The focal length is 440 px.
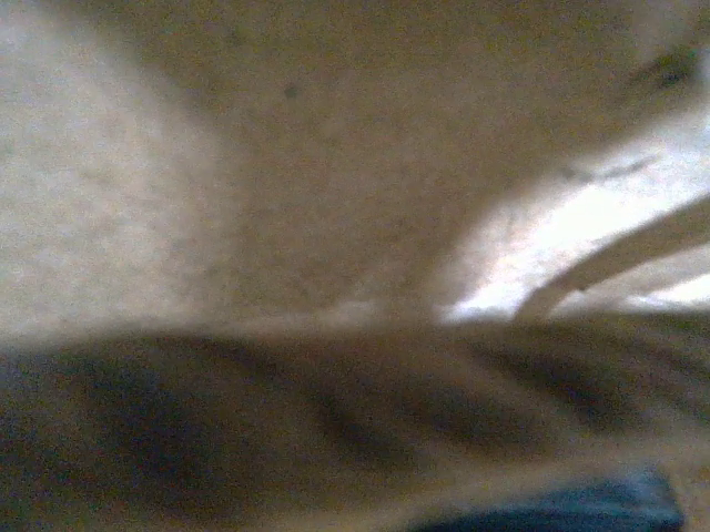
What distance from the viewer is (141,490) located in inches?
1.17

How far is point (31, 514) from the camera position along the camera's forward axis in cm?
2.9

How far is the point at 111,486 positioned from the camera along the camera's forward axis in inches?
1.18
